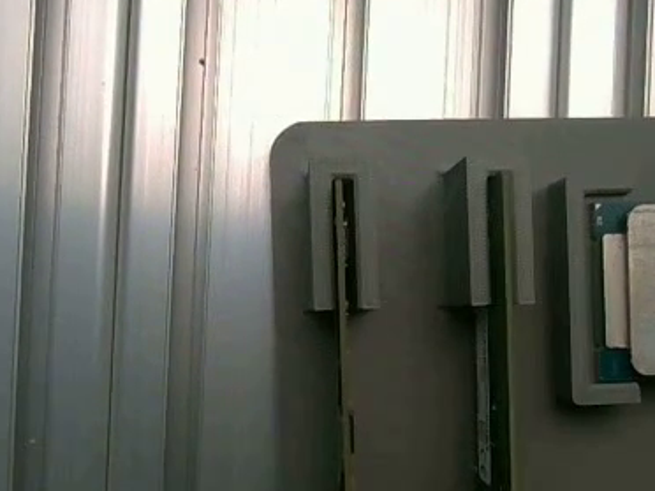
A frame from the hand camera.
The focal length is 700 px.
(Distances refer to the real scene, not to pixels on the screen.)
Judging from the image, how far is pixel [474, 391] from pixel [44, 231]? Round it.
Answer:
5 inches
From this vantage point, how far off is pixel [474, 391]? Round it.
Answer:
7 inches
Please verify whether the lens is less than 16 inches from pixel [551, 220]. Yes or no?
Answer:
Yes
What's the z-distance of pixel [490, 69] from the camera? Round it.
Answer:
8 inches
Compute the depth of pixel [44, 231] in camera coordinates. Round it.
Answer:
7 inches
